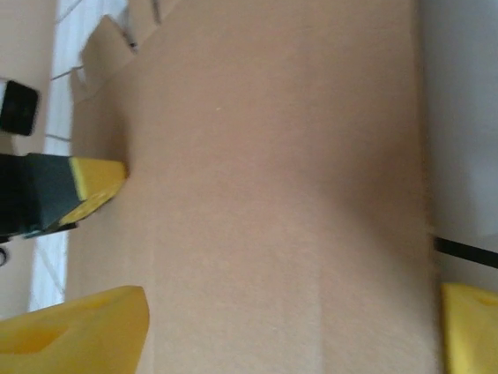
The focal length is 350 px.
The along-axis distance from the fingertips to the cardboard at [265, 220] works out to 2.4 inches.
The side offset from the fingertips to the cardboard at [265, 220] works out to 0.4 inches left.
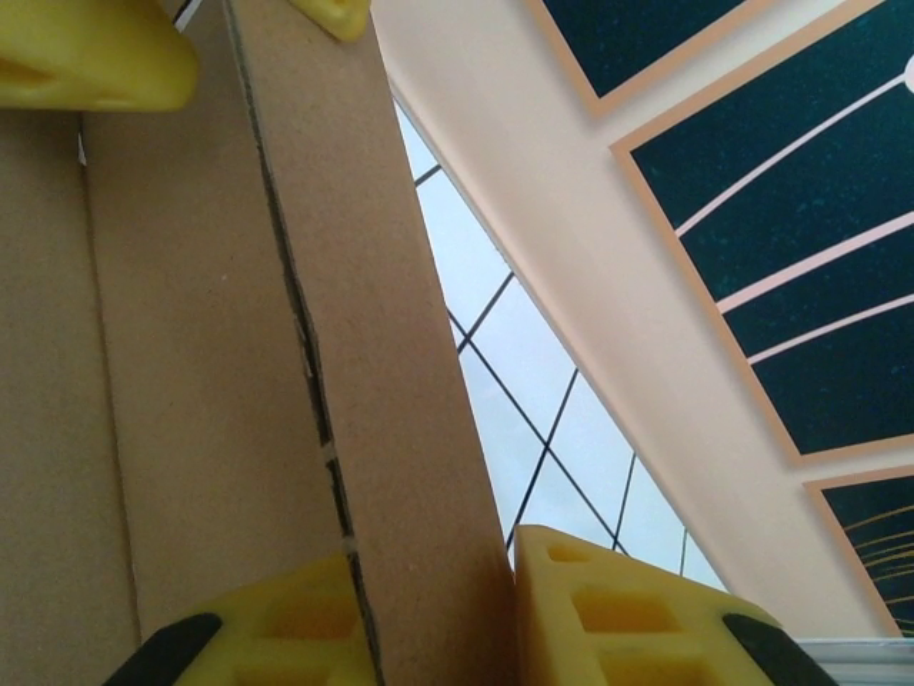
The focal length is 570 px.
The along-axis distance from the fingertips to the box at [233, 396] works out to 1.8 inches.
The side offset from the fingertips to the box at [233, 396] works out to 2.2 inches left.
